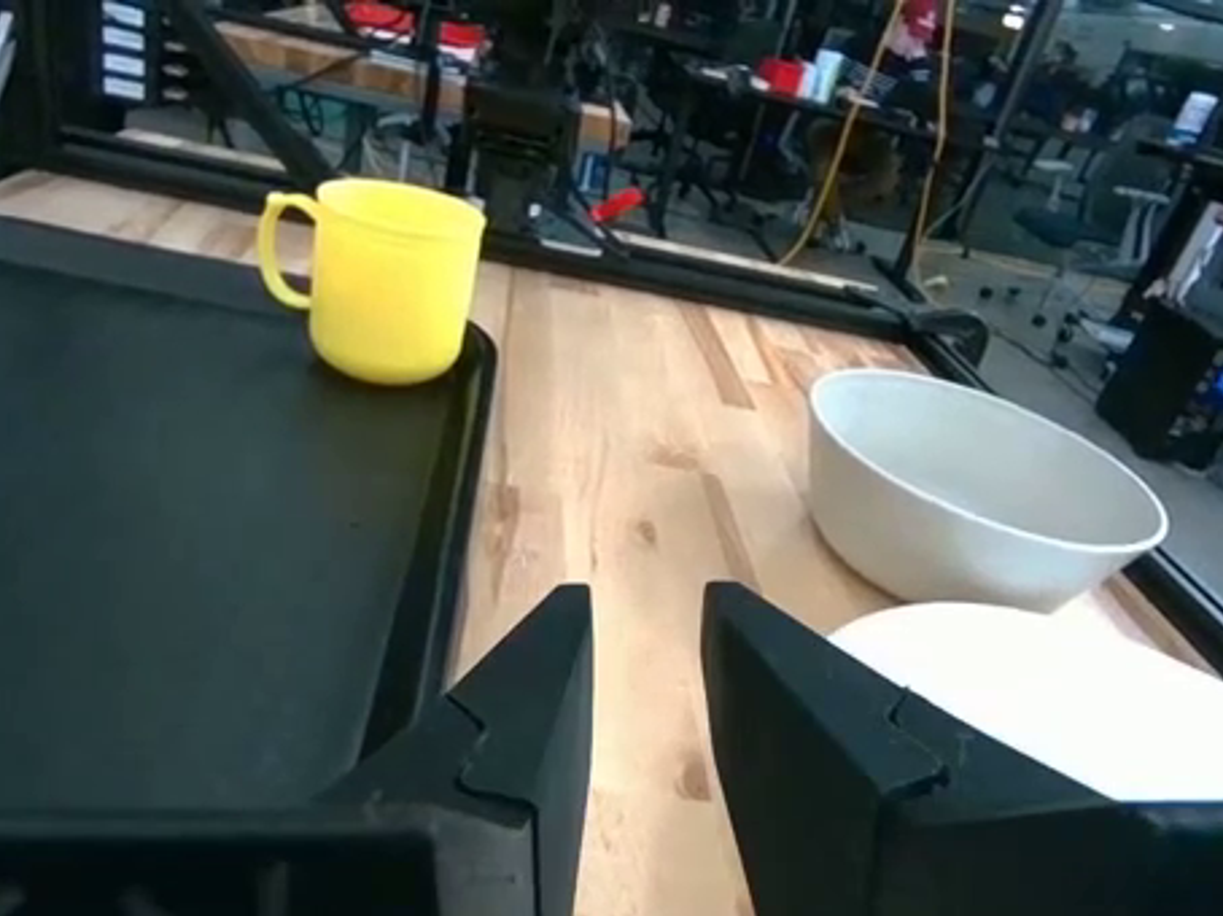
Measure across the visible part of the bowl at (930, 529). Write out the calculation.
Actual size ≈ 16.0 cm
Opposite edges: (812, 477), (1161, 507)
Apparent size = √((1161 - 812)² + (507 - 477)²) = 350 px
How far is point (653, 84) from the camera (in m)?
4.215
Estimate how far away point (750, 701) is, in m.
0.088
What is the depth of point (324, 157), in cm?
68.1
